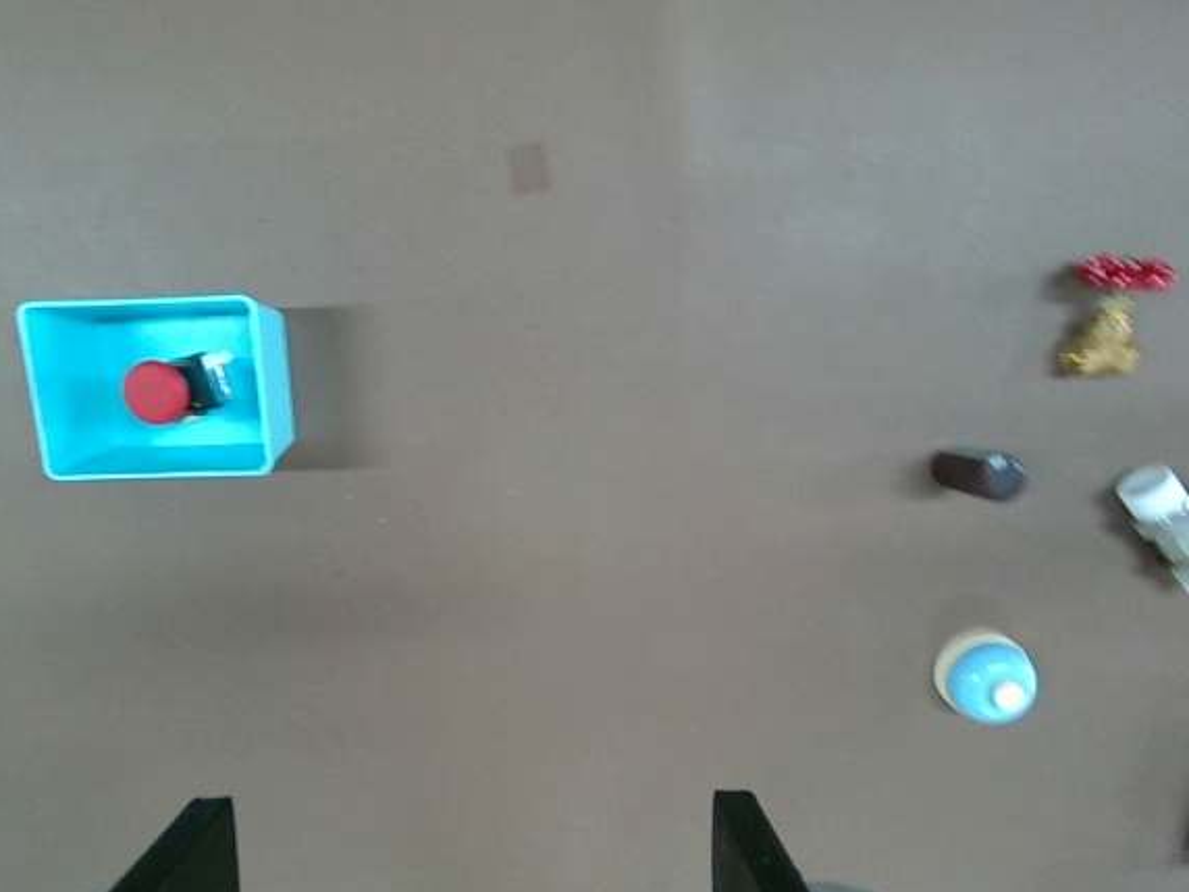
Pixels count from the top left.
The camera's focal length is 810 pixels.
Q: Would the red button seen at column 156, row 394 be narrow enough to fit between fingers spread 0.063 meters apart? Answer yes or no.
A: Yes.
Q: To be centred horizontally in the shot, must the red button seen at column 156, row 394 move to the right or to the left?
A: right
